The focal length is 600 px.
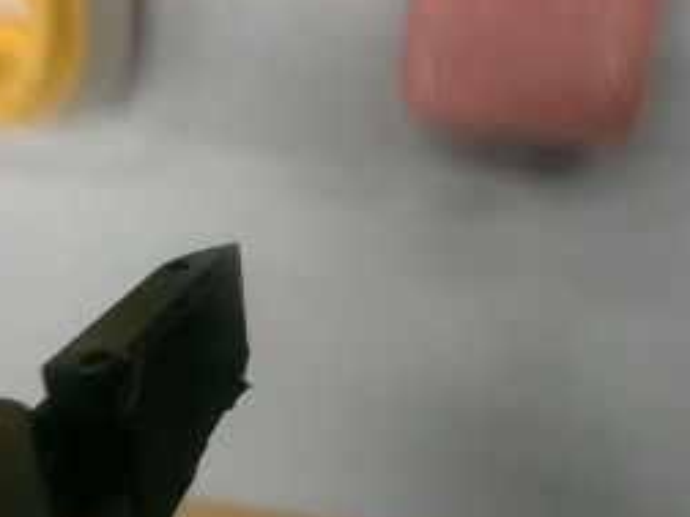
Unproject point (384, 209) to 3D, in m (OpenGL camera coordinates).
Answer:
(0.011, 0.013, -0.158)

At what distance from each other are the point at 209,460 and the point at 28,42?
12.3 centimetres

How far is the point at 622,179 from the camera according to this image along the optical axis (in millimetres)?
142

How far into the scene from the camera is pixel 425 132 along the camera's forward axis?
0.498 feet

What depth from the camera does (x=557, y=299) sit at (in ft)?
0.499

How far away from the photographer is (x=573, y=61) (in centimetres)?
11.3

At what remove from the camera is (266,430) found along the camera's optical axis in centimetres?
18.0

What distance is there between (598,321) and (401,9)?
3.74 inches

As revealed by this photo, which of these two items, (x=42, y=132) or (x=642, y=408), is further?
(x=42, y=132)

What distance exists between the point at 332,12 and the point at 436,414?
0.111m

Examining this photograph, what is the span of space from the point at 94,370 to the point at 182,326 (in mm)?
14

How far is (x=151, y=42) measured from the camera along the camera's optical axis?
16.4cm

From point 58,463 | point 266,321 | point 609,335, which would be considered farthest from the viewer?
point 266,321

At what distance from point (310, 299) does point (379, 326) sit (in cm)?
2.1

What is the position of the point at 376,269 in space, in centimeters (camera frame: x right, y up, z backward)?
(0.9, -0.3, -16.2)

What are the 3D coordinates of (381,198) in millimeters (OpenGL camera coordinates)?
(10, 16, -158)

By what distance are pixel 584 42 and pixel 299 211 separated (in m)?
0.084

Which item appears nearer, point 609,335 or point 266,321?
point 609,335

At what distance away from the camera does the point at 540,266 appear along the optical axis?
15.2 centimetres

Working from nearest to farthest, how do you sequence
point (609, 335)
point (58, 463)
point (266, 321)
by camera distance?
point (58, 463) → point (609, 335) → point (266, 321)

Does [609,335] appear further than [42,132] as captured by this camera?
No

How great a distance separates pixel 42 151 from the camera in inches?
7.02

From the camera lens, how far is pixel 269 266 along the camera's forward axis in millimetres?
169
